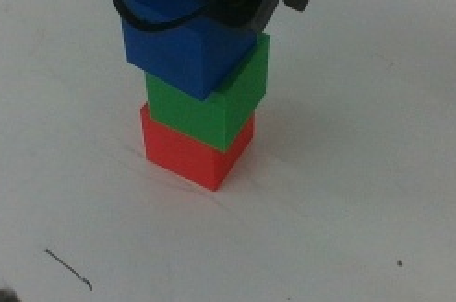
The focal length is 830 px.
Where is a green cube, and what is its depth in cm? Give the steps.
Pixel: (211, 118)
Endpoints: (159, 121), (265, 85)
Size in the image = sqrt((265 - 159)^2 + (121 - 85)^2) = 112 px
True size: about 6.4 cm
Distance = focal length * true size / size in the image = 830 * 6.4 / 112 = 47.4 cm
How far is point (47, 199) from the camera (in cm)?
50.6
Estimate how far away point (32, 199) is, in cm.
50.6
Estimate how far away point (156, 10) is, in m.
0.395
